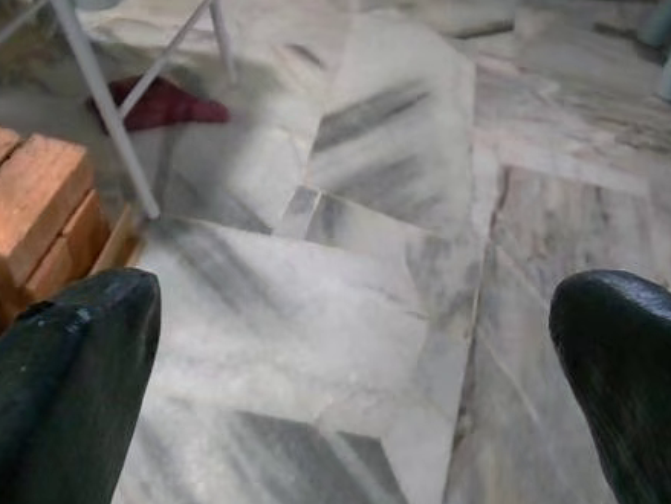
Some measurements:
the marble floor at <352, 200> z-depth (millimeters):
1128
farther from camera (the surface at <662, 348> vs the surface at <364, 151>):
surface at <364, 151>
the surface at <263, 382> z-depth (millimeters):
885
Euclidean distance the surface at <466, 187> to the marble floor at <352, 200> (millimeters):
232
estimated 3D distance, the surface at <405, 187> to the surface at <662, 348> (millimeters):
1106
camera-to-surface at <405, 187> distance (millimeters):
1169
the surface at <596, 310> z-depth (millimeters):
90
